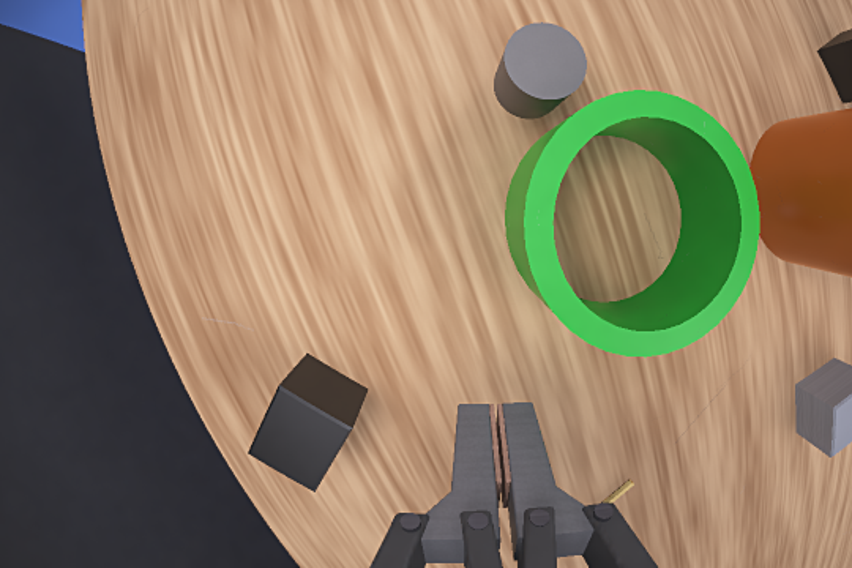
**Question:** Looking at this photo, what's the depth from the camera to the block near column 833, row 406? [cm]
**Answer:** Roughly 17.5 centimeters

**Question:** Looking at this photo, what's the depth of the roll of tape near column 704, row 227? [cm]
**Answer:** Roughly 16.9 centimeters

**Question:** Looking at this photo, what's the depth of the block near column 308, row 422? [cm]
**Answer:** Roughly 15.6 centimeters

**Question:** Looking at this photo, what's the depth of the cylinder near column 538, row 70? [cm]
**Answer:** Roughly 13.9 centimeters

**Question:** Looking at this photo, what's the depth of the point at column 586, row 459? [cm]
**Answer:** Roughly 21.0 centimeters

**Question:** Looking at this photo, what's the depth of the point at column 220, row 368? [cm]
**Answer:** Roughly 19.1 centimeters

